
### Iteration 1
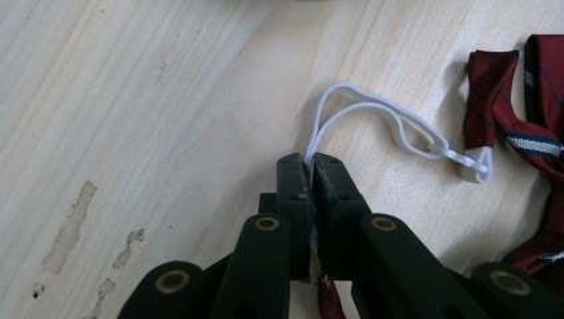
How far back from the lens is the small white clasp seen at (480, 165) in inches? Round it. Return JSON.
{"estimate_in": 4}
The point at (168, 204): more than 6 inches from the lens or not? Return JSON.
{"estimate": false}
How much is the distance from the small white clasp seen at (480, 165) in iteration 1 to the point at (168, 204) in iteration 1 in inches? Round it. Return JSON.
{"estimate_in": 5}
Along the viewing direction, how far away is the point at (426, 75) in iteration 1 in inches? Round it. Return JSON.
{"estimate_in": 4}

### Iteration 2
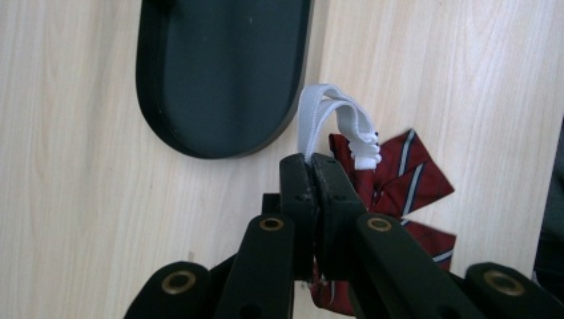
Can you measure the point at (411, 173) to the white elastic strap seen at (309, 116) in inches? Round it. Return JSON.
{"estimate_in": 6}
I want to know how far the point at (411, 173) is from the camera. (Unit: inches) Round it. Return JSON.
{"estimate_in": 9}
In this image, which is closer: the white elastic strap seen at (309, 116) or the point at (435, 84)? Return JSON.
{"estimate": "white elastic strap seen at (309, 116)"}
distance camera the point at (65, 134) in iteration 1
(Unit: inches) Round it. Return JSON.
{"estimate_in": 5}

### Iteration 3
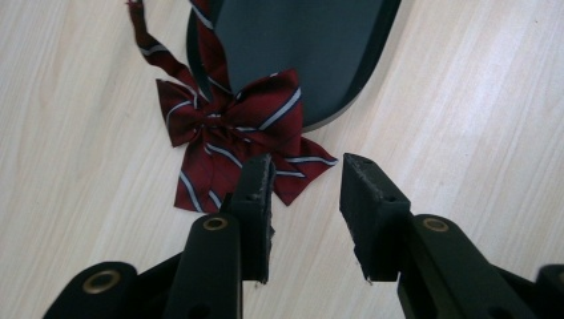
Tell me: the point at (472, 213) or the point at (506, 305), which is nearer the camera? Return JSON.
{"estimate": "point at (506, 305)"}
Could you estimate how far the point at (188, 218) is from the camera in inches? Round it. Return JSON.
{"estimate_in": 10}
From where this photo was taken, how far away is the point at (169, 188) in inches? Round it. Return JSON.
{"estimate_in": 10}

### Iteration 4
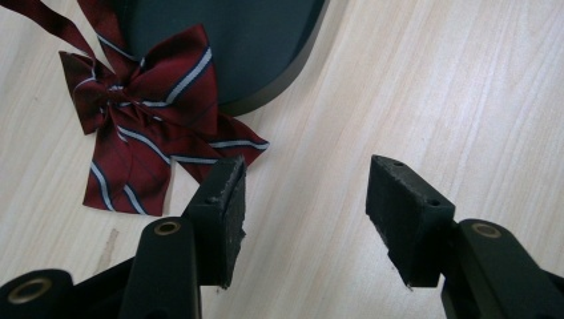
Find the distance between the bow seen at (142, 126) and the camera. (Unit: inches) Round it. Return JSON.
{"estimate_in": 8}
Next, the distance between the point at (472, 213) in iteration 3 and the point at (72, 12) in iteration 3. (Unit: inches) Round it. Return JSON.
{"estimate_in": 16}
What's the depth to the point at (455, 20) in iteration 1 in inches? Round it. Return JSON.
{"estimate_in": 4}
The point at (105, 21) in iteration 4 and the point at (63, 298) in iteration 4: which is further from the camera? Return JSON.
{"estimate": "point at (105, 21) in iteration 4"}
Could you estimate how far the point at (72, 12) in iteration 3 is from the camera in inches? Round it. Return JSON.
{"estimate_in": 11}
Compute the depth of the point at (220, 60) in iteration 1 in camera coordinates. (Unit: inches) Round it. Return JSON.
{"estimate_in": 4}
